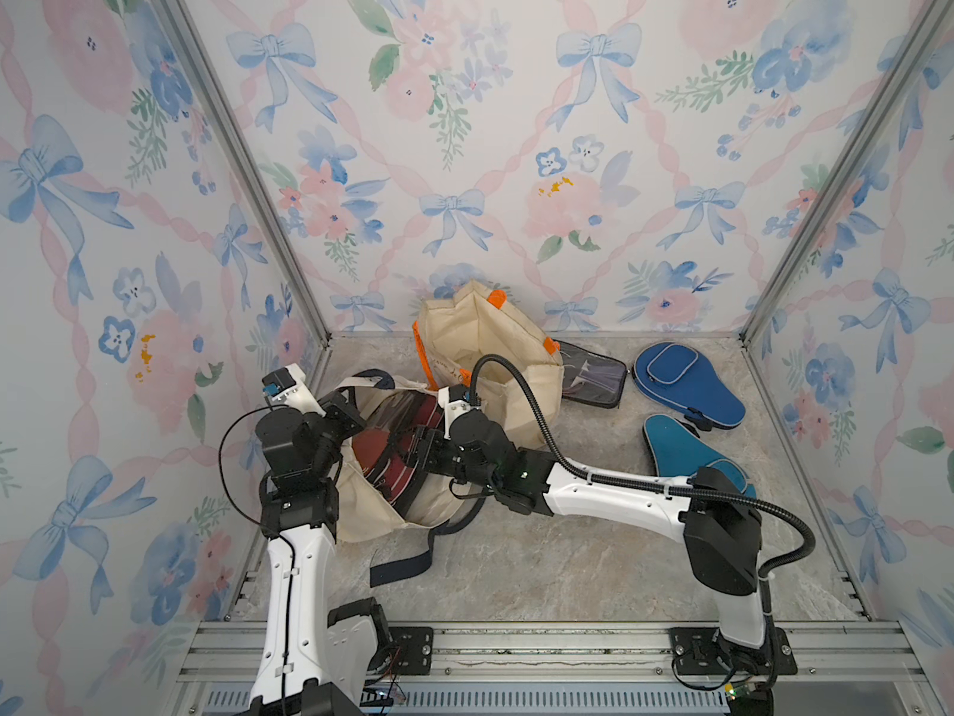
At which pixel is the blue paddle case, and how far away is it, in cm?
(679, 375), 108.3 cm
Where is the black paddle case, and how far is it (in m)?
(588, 377), 1.106 m
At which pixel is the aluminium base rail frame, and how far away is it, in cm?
(480, 668), 75.2 cm
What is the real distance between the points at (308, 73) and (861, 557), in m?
1.38
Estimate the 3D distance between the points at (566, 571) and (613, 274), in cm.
70.4
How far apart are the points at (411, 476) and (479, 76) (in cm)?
73.6
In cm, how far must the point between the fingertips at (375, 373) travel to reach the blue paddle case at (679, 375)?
72.0
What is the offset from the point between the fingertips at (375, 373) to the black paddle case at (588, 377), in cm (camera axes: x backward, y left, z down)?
-35.3, -42.3, 0.5
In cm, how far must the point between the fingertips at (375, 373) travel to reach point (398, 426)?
15.5
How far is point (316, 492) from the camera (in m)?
0.57
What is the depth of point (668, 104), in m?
0.83
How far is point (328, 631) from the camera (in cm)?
62.6
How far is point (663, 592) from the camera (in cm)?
82.3
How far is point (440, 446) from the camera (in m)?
0.69
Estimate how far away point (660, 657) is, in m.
0.77
